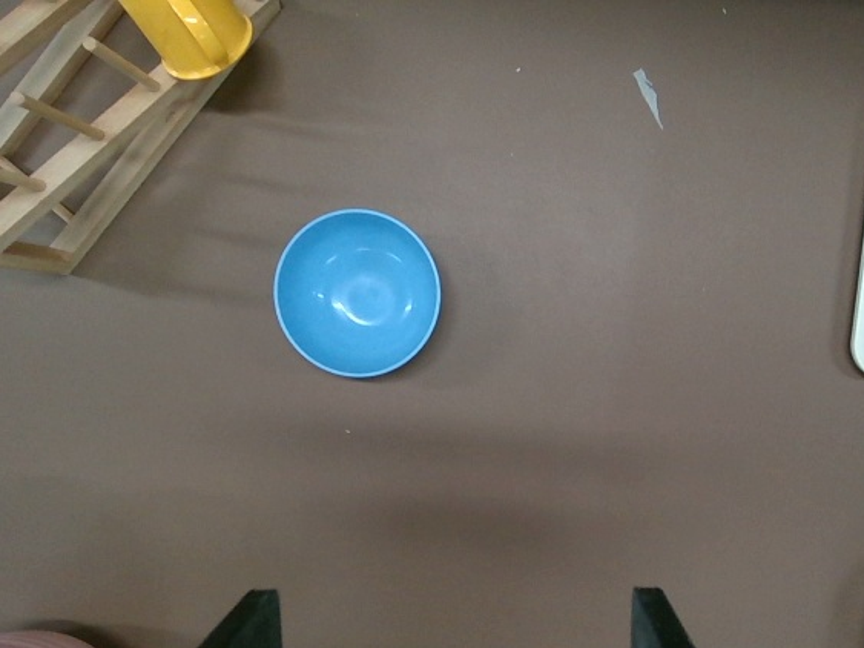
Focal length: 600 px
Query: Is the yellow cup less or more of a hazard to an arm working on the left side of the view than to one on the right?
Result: more
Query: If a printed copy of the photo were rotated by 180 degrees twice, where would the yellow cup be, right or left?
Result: left
